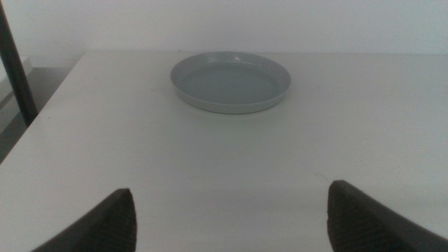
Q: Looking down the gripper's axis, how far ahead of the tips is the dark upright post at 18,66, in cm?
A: 29 centimetres
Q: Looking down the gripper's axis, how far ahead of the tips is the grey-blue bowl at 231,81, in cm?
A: 42 centimetres
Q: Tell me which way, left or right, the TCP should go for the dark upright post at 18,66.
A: left
